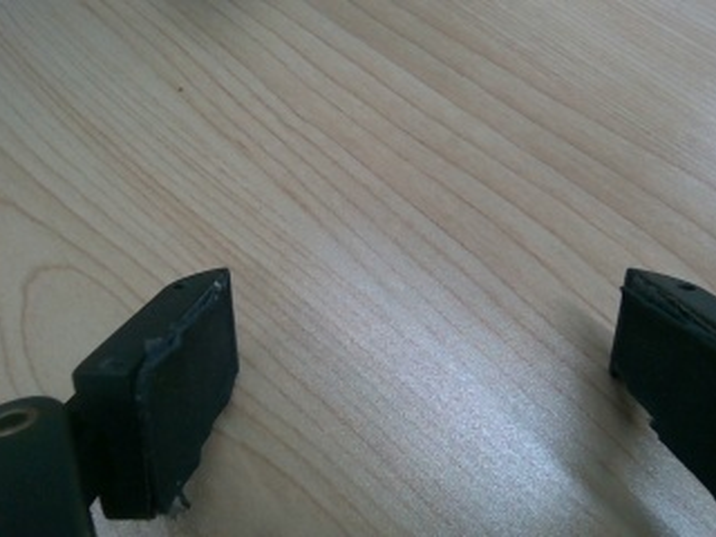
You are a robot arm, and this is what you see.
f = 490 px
Q: the spot at 459,332 vs the spot at 184,435, which is further away
A: The spot at 459,332.
Q: the spot at 74,81 vs the spot at 473,450, which is further away
A: The spot at 74,81.
Q: the spot at 661,318 vs the spot at 280,262, which is further away
A: The spot at 280,262.
Q: Camera distance of the spot at 607,406? A rough figure will do.
A: 10 centimetres.
Q: how far between the spot at 74,81 and the spot at 280,262
A rough figure will do.
A: 9 centimetres.
Q: Estimate the real-world distance between the spot at 459,332 and the spot at 607,406. A rough figure will do.
A: 3 centimetres.
